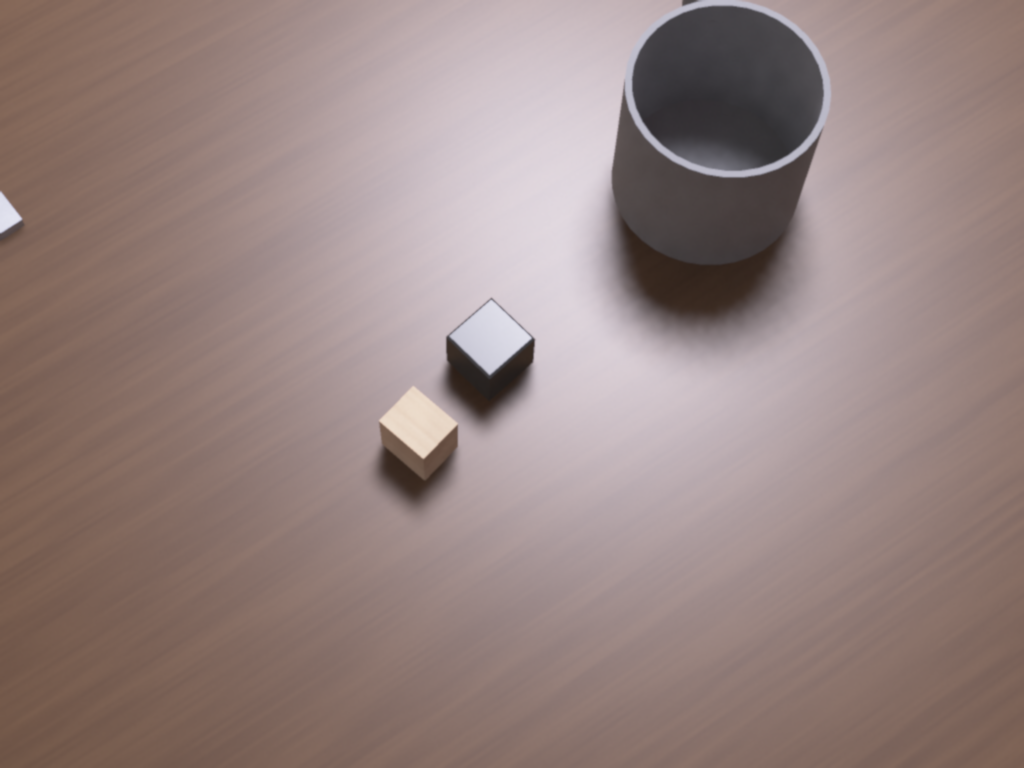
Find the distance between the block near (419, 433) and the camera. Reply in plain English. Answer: The camera is 80.0 centimeters from the block near (419, 433).
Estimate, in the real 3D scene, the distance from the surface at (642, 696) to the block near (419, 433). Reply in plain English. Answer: Straight line: 14.5 centimeters.
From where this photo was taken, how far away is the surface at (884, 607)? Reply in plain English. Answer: I'd say 80.3 centimeters.
